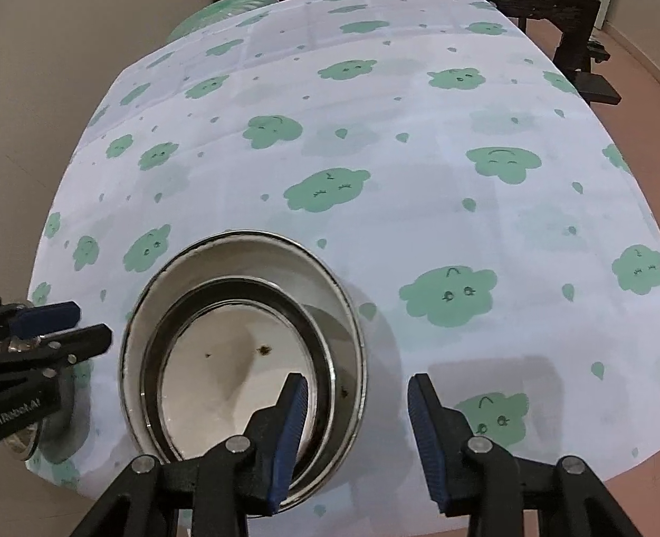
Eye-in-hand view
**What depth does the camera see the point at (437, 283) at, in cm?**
Depth: 21.6 cm.

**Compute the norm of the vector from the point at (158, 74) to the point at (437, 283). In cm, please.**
It comes to 60.4 cm.

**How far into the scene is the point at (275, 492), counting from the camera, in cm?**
Close to 6.3 cm.

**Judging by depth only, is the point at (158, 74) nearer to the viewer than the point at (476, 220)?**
no

